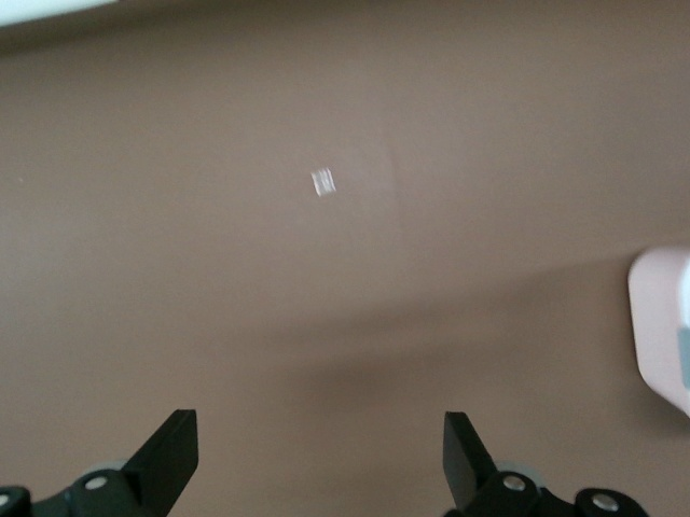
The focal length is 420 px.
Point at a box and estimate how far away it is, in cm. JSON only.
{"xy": [660, 324], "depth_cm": 44.0}
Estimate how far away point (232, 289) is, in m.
0.50
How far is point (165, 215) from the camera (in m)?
0.50
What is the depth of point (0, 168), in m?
0.50
